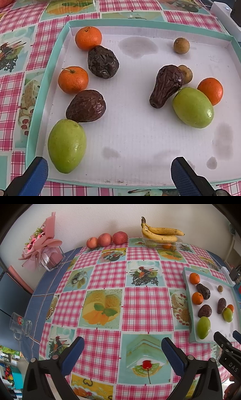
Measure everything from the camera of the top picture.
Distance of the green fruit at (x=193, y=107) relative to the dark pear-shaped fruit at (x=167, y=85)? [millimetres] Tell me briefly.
Close to 39 mm.
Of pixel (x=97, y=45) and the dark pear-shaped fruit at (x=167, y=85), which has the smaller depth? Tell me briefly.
The dark pear-shaped fruit at (x=167, y=85) is nearer.
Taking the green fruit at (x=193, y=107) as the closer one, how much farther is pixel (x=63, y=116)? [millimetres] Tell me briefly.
Pixel (x=63, y=116) is 26 mm farther back.
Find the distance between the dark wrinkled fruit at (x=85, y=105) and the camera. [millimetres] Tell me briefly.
Looks like 174 mm.
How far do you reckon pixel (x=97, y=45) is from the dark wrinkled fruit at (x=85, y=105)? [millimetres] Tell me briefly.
That's roughly 101 mm.
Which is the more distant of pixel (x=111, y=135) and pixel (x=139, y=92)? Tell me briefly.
Pixel (x=139, y=92) lies farther out.
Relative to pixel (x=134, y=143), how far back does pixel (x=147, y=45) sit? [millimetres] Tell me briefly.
About 79 mm.
